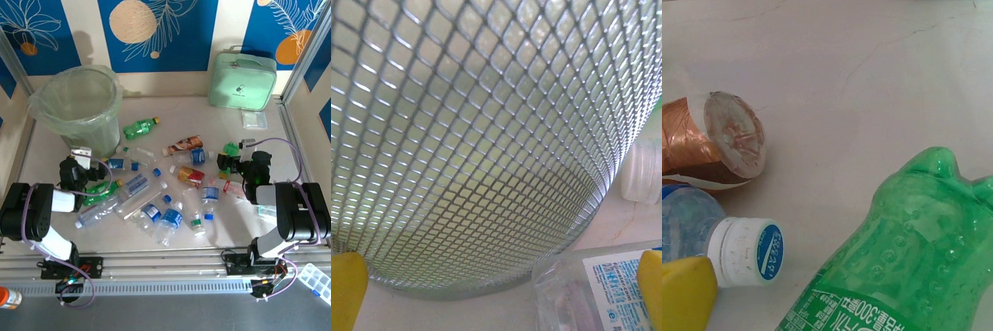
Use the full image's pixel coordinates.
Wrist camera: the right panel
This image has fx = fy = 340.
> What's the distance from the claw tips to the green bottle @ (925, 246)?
2.6cm
